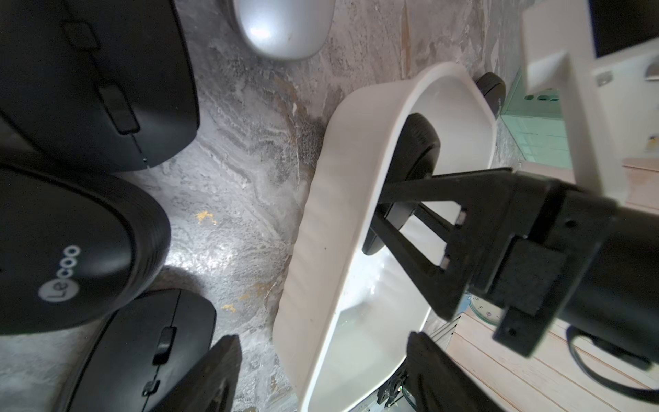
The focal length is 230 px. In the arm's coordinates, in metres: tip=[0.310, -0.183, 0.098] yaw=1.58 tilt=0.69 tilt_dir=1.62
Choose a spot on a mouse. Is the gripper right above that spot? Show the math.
Mouse: at (282, 29)
Spot straight below the gripper: (243, 248)
Error right in the image ≈ 0.030 m
Error up in the image ≈ 0.113 m
Image right, in the arm's axes = (cos(yaw), sin(yaw)) = (cos(1.58), sin(1.58)) = (-0.009, 1.000)
Image up, in the arm's axes = (-sin(yaw), cos(yaw)) = (-1.000, -0.009)
Move = error right · image right + error up · image up = 0.030 · (-0.009, 1.000) + 0.113 · (-1.000, -0.009) = (-0.113, 0.029) m
New position = tip + move = (0.310, -0.183) + (-0.113, 0.029) = (0.197, -0.154) m
Distance to move = √((-0.113)² + 0.029²) = 0.117 m
Lined up (within 0.02 m)? 0.117 ≥ 0.02, so no
